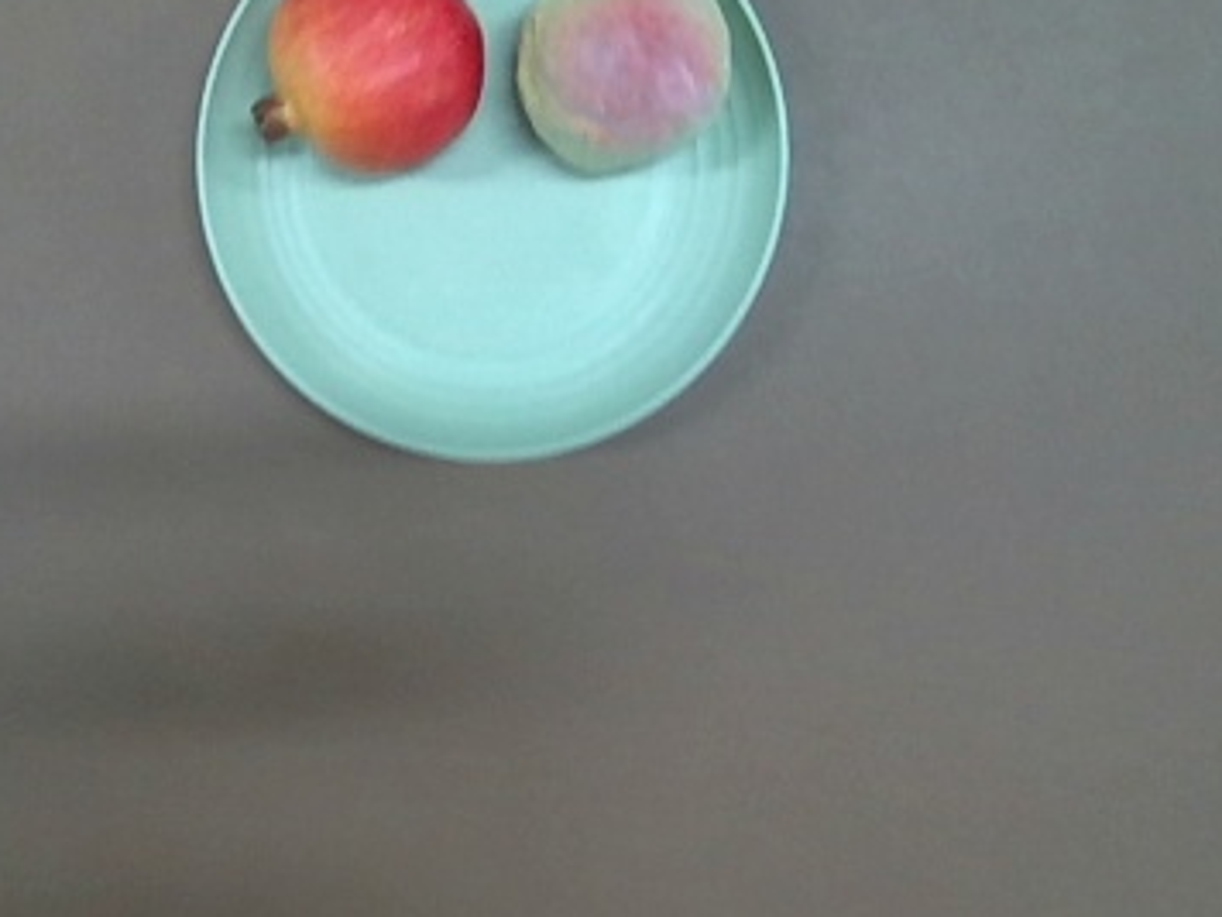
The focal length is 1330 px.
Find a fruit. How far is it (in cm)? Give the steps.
Pixel: (375, 46)
Edges: (274, 29), (480, 95)
Span in pixels = √((480 - 274)² + (95 - 29)²) = 216 px
True span ≈ 7.7 cm
Distance from the camera = focal length · true span / span in pixels = 1330 · 7.7 / 216 = 47.4 cm
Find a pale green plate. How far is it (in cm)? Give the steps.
Pixel: (489, 303)
Edges: (197, 156), (787, 156)
Span in pixels = 787 - 197 = 590 px
True span ≈ 22.7 cm
Distance from the camera = focal length · true span / span in pixels = 1330 · 22.7 / 590 = 51.2 cm
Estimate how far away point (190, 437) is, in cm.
55.3
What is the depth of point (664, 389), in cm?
51.3
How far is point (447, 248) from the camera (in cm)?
53.0
